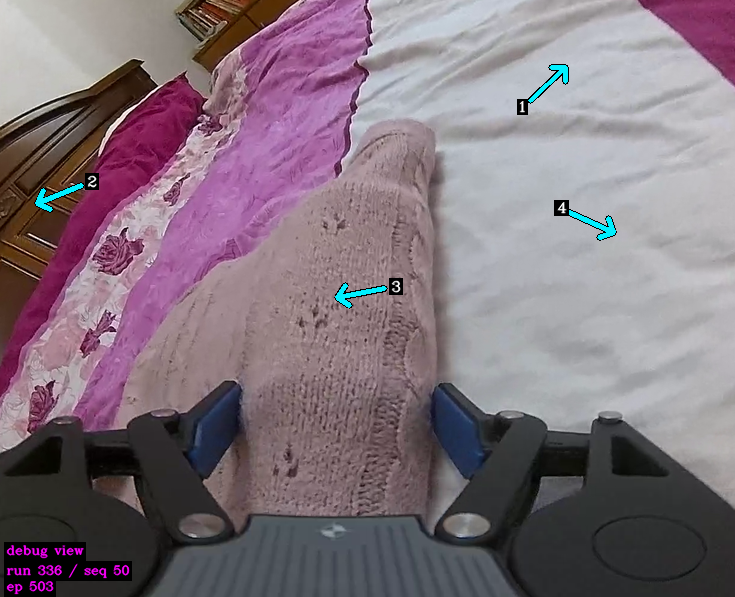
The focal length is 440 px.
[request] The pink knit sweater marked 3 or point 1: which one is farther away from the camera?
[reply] Point 1
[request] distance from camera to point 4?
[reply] 15.3cm
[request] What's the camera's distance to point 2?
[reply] 108.9cm
